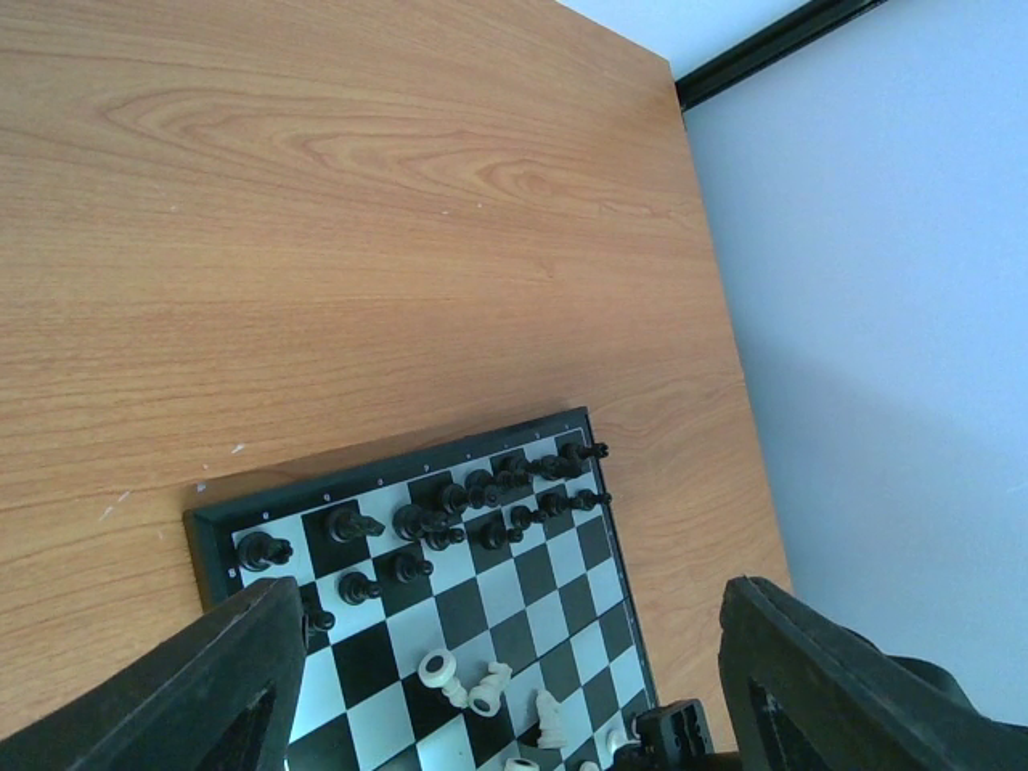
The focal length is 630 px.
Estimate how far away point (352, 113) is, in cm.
38.7
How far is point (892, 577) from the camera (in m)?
0.685
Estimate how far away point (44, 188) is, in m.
0.264
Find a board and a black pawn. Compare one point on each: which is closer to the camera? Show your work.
Board: pixel (540, 606), depth ≈ 39.4 cm
Black pawn: pixel (259, 550), depth ≈ 27.4 cm
Compare the depths: 27.4 < 39.4
Closer to the camera: black pawn
